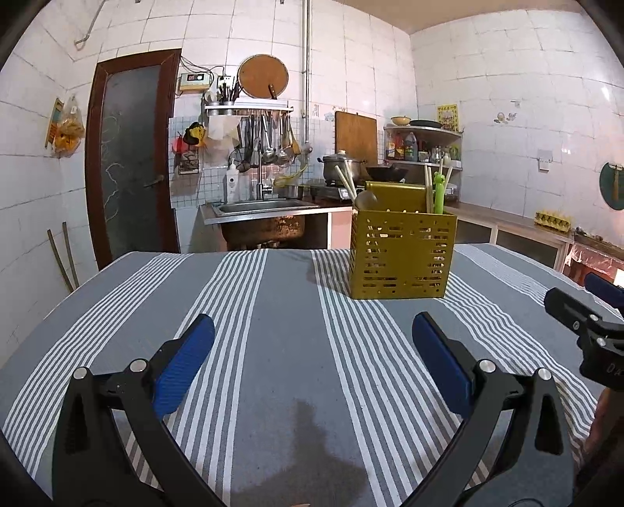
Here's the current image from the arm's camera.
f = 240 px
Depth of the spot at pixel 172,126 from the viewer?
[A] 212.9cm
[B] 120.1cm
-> [B]
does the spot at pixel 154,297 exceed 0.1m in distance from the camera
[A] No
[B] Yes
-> [B]
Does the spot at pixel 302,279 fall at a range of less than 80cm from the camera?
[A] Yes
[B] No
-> [A]
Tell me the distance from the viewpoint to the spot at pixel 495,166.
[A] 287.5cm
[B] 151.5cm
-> [B]
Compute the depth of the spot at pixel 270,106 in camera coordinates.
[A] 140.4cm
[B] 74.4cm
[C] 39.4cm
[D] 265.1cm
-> [A]
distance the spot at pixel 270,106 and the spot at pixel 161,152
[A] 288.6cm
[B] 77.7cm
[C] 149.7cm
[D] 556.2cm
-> [B]
